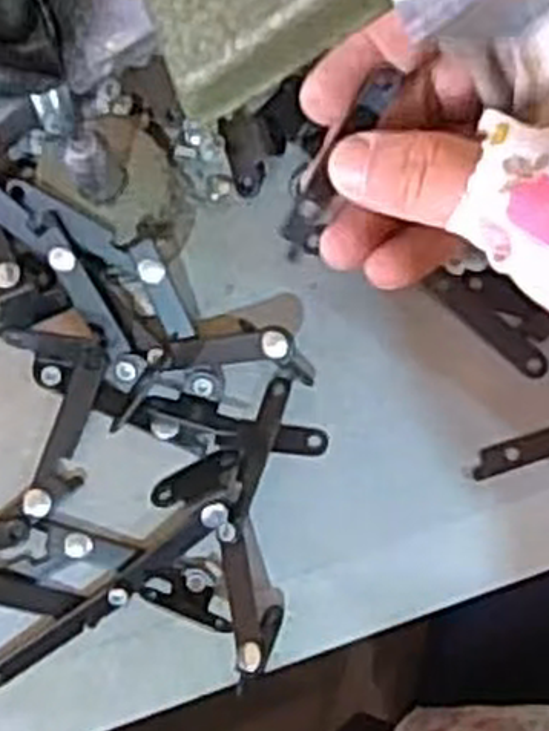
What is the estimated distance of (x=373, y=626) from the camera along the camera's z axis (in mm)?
348

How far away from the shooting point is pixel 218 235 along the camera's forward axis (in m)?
0.360

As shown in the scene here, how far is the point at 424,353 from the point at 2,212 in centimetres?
13.2

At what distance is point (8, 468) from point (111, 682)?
71 millimetres

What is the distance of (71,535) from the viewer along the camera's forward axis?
0.348 metres

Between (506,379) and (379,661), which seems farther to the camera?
(379,661)

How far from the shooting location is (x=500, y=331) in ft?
1.164

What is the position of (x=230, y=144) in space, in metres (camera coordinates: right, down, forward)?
(-0.013, -0.066, 0.359)

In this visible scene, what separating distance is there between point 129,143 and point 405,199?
0.349ft

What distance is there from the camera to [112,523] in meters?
0.350

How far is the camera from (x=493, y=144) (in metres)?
0.262

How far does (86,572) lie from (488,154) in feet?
0.569

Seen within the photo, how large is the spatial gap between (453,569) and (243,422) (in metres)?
0.078

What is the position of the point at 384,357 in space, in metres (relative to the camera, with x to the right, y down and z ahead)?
(0.034, -0.002, 0.353)

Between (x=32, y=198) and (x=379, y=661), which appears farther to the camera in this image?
(x=379, y=661)

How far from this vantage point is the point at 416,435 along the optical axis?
351 mm

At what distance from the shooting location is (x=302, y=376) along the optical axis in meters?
0.352

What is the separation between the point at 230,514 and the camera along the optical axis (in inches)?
13.47

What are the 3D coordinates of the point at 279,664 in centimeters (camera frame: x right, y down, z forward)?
(0.2, 9.1, 34.6)

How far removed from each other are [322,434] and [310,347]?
27 millimetres
